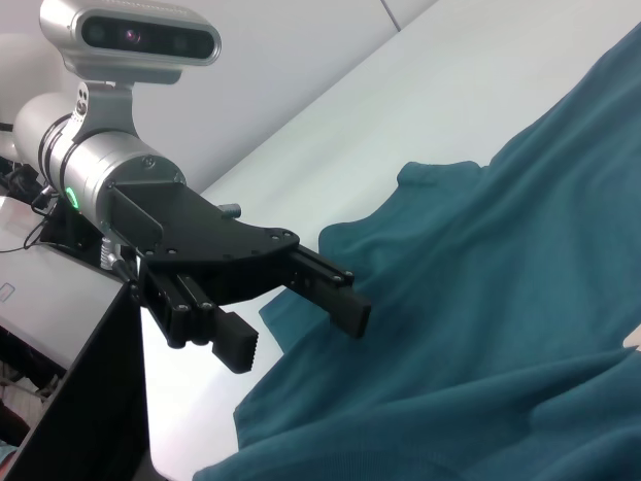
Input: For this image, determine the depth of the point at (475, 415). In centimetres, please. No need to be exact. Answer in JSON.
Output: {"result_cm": 28}
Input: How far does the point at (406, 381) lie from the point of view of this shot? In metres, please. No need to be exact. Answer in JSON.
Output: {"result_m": 0.32}
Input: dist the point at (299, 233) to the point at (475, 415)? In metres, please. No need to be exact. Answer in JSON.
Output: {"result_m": 0.29}
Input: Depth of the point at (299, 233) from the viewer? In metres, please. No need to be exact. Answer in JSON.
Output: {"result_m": 0.54}
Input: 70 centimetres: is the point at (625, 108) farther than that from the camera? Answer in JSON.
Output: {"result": false}
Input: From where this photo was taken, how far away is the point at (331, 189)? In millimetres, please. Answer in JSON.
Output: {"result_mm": 577}
